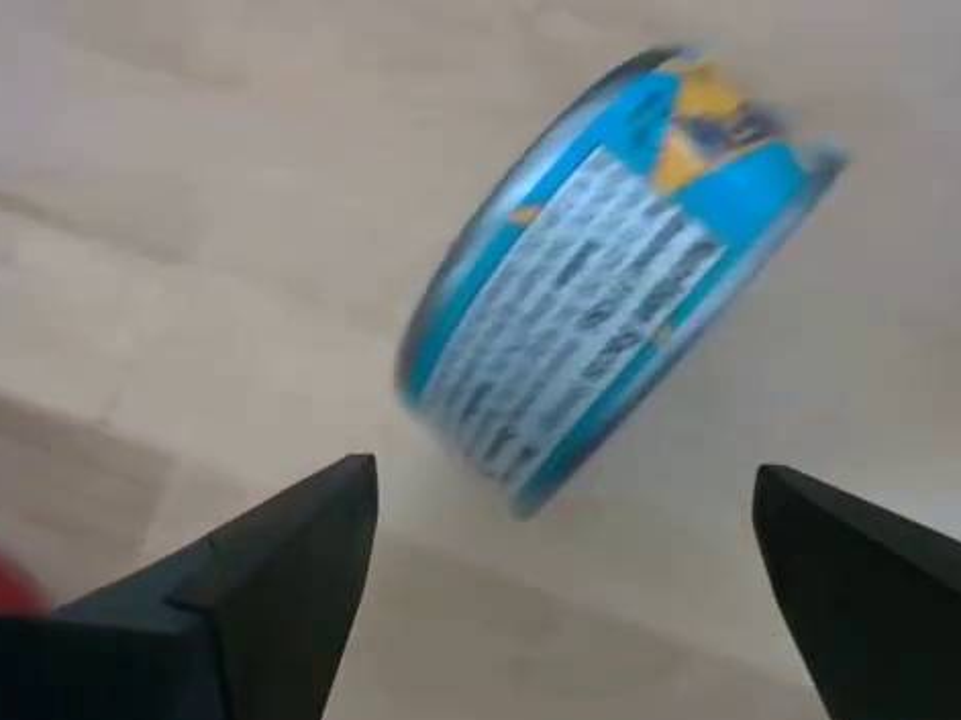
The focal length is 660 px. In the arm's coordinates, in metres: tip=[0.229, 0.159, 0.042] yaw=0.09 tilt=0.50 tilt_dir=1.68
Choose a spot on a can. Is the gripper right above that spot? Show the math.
Can: at (641, 213)
Going straight down, the gripper lands at: (576, 483)
Error right in the picture ≈ 0.007 m
Error up in the picture ≈ 0.036 m
Picture right, in the arm's axes = (cos(yaw), sin(yaw)) = (cos(0.09), sin(0.09)) = (0.996, 0.090)
Picture up, in the arm's axes = (-sin(yaw), cos(yaw)) = (-0.090, 0.996)
Move = error right × picture right + error up × picture up = 0.007 × (0.996, 0.090) + 0.036 × (-0.090, 0.996) = (0.004, 0.036) m
New position = tip + move = (0.229, 0.159) + (0.004, 0.036) = (0.233, 0.195) m
Distance to move = √(0.004² + 0.036²) = 0.036 m
Lined up (within 0.02 m)? 0.036 ≥ 0.02, so no
